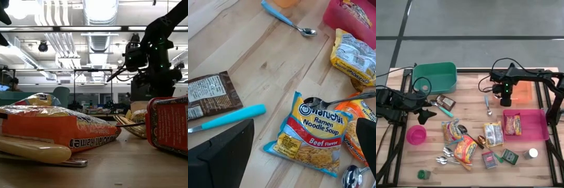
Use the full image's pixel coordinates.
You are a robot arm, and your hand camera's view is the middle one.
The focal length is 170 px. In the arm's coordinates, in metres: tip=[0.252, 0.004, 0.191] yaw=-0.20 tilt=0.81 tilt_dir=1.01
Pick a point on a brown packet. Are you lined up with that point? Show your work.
Brown packet: at (193, 98)
Where the gripper would land if lowered straight down: (255, 150)
Offset right in the image ≈ -0.109 m
Offset up in the image ≈ 0.076 m
Image right, in the arm's axes = (cos(yaw), sin(yaw)) = (cos(-0.20), sin(-0.20)) = (0.980, -0.199)
Image up, in the arm's axes = (-sin(yaw), cos(yaw)) = (0.199, 0.980)
Move = offset right × image right + offset up × image up = -0.109 × (0.980, -0.199) + 0.076 × (0.199, 0.980) = (-0.092, 0.096) m
New position = tip + move = (0.252, 0.004) + (-0.092, 0.096) = (0.160, 0.100) m
Distance to move = √((-0.092)² + 0.096²) = 0.133 m
Lined up (within 0.02 m)? 0.133 ≥ 0.02, so no
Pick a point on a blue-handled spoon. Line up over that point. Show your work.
Blue-handled spoon: at (200, 128)
Where the gripper would land if lowered straight down: (255, 150)
Offset right in the image ≈ -0.090 m
Offset up in the image ≈ 0.030 m
Image right, in the arm's axes = (cos(yaw), sin(yaw)) = (cos(-0.20), sin(-0.20)) = (0.980, -0.199)
Image up, in the arm's axes = (-sin(yaw), cos(yaw)) = (0.199, 0.980)
Move = offset right × image right + offset up × image up = -0.090 × (0.980, -0.199) + 0.030 × (0.199, 0.980) = (-0.082, 0.047) m
New position = tip + move = (0.252, 0.004) + (-0.082, 0.047) = (0.170, 0.051) m
Distance to move = √((-0.082)² + 0.047²) = 0.095 m
Lined up before the move (within 0.02 m)? 0.095 ≥ 0.02, so no
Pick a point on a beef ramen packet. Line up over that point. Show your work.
Beef ramen packet: at (312, 130)
Where the gripper would land if lowered straight down: (255, 150)
Offset right in the image ≈ 0.081 m
Offset up in the image ≈ 0.030 m
Image right, in the arm's axes = (cos(yaw), sin(yaw)) = (cos(-0.20), sin(-0.20)) = (0.980, -0.199)
Image up, in the arm's axes = (-sin(yaw), cos(yaw)) = (0.199, 0.980)
Move = offset right × image right + offset up × image up = 0.081 × (0.980, -0.199) + 0.030 × (0.199, 0.980) = (0.085, 0.013) m
New position = tip + move = (0.252, 0.004) + (0.085, 0.013) = (0.337, 0.017) m
Distance to move = √(0.085² + 0.013²) = 0.086 m
Lined up before the move (within 0.02 m)? 0.086 ≥ 0.02, so no
